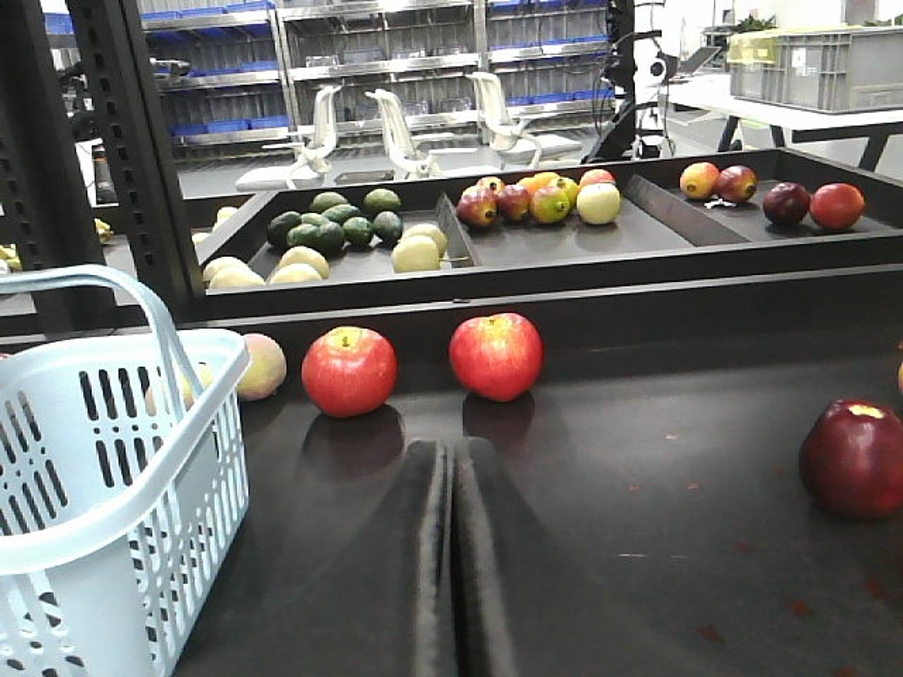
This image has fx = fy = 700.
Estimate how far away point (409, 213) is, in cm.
157.9
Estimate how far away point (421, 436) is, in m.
0.685
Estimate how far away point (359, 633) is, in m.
0.064
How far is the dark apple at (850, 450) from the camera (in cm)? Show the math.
Real size ~ 8.4 cm
Edge pixels: (850, 399), (850, 516)
Size in the image = 516 - 399 = 117 px
Depth = focal length * real size / size in the image = 700 * 8.4 / 117 = 50.3 cm
